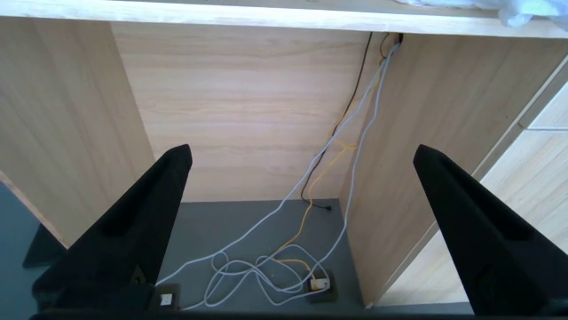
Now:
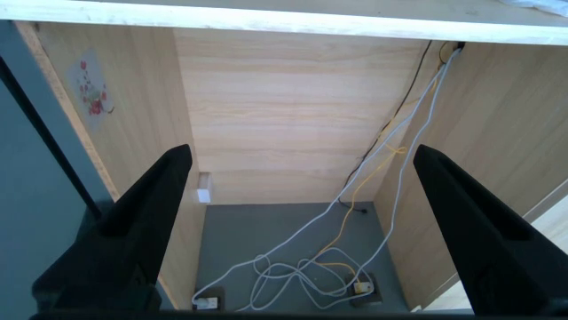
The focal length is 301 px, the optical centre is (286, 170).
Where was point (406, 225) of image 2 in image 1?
[362, 221]
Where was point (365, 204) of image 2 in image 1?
[330, 201]
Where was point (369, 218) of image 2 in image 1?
[333, 215]
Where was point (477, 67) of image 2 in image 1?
[412, 60]
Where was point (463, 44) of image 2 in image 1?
[402, 37]
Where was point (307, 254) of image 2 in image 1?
[266, 251]
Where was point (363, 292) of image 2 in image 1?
[319, 288]
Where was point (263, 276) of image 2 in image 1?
[219, 272]
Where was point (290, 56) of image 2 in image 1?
[231, 52]
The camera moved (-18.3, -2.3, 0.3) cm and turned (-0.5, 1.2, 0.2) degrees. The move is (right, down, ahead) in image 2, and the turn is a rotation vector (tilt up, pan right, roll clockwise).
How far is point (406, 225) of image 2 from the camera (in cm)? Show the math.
Match in image 1: (362, 221)
Lens distortion: small
With the camera's turn undone = (362, 221) rotated by (0.5, -1.2, -0.2) degrees = (355, 218)
Parallax in x = 355 - 406 = -51 px
Pixels from centre = 355 - 286 = 69 px
Depth = (focal length * move right - pixels from centre * move ahead) / parallax = (301 * (-18.3) - 69 * 0.3) / (-51) = (-5508.3 - 20.7) / (-51) = -5529 / (-51) = 108.4 cm
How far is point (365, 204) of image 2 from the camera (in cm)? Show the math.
Match in image 1: (330, 201)
Lens distortion: small
With the camera's turn undone = (330, 201) rotated by (0.5, -1.2, -0.2) degrees = (324, 198)
Parallax in x = 324 - 365 = -41 px
Pixels from centre = 324 - 286 = 38 px
Depth = (focal length * move right - pixels from centre * move ahead) / parallax = (301 * (-18.3) - 38 * 0.3) / (-41) = (-5508.3 - 11.4) / (-41) = -5519.7 / (-41) = 134.6 cm
